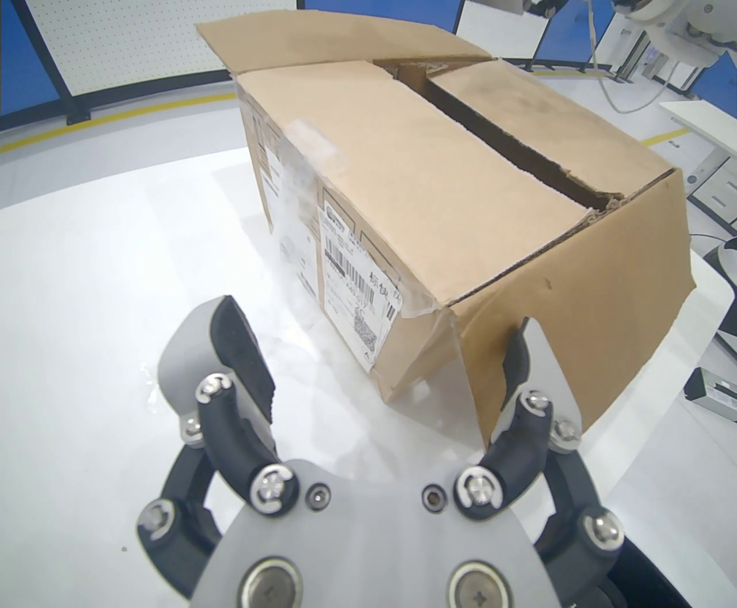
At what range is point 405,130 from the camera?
0.551 feet

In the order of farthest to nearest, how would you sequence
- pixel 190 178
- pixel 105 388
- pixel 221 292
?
1. pixel 190 178
2. pixel 221 292
3. pixel 105 388

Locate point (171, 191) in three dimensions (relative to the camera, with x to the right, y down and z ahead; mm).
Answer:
(-265, -147, 344)

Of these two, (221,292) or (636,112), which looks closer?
(221,292)

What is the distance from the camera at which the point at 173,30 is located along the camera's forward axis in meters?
1.446

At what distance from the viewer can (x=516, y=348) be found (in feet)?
0.342

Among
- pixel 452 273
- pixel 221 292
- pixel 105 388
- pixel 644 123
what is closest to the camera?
pixel 452 273

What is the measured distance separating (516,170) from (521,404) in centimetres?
14.0

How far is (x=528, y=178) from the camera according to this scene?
0.156 metres

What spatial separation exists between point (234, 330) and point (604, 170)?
27.5 centimetres

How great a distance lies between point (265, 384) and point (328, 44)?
29.5 centimetres

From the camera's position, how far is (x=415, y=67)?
0.266 metres

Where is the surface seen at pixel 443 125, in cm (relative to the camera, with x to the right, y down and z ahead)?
(4.4, -11.7, 17.6)

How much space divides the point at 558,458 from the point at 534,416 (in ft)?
0.047

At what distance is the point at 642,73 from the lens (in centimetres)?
371.2

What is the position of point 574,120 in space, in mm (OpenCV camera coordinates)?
(187, -174, 245)

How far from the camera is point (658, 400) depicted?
0.272 m

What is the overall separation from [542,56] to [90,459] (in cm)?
451.9

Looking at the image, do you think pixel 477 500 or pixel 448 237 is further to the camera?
pixel 448 237

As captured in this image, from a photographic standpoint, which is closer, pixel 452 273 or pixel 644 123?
pixel 452 273

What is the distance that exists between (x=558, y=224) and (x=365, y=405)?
19.2 centimetres

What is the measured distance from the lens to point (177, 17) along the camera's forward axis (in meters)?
1.412

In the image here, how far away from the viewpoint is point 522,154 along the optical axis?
22.6 cm
